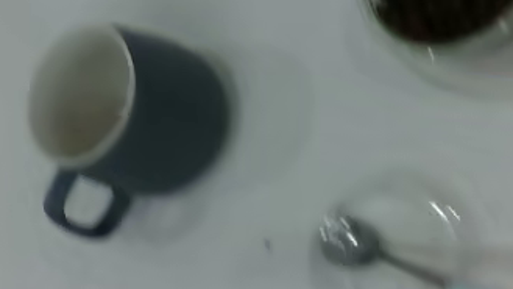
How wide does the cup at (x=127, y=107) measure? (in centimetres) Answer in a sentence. The cup at (x=127, y=107) has a width of 10.1 cm.
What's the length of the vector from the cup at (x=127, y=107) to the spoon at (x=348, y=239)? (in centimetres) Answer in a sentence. The estimated distance from the spoon at (x=348, y=239) to the cup at (x=127, y=107) is 13.3 cm.
